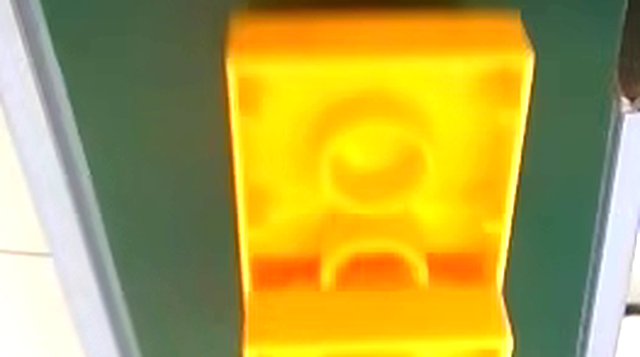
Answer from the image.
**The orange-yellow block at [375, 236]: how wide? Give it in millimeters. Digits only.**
34

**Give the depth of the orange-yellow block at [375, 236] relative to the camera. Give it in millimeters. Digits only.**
120

